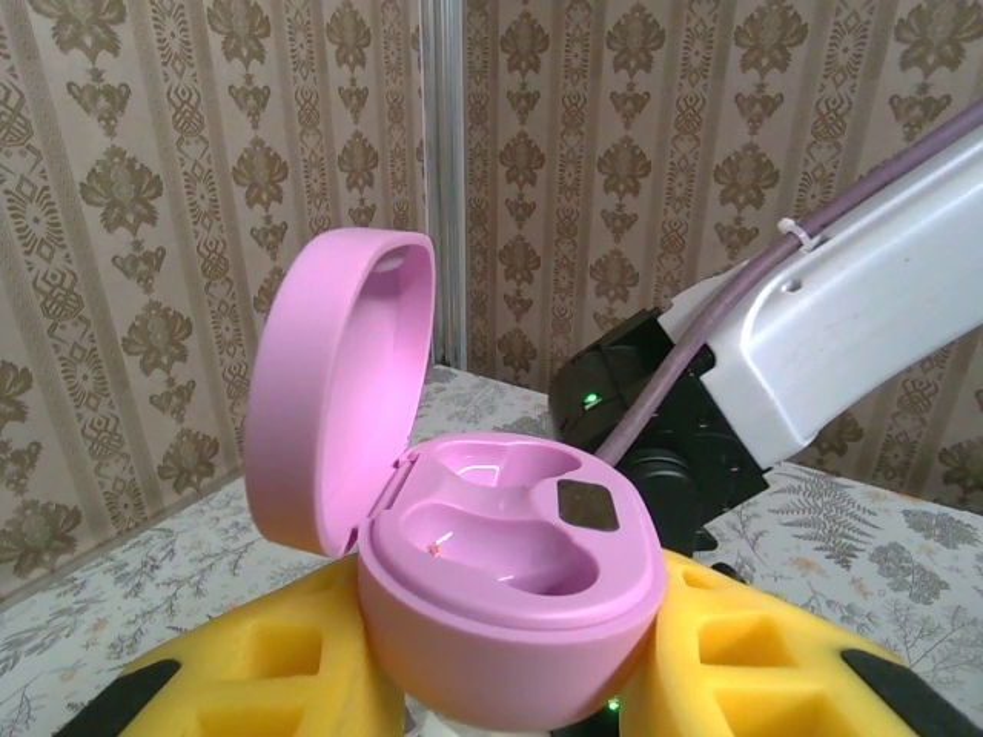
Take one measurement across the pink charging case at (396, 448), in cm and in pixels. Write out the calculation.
Actual size ≈ 5.7 cm
Endpoints: (275, 301), (605, 700)
Size in the image = √((605 − 275)² + (700 − 301)²) = 518 px
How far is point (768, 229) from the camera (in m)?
0.65
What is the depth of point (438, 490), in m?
0.09
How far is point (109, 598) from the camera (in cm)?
47.7
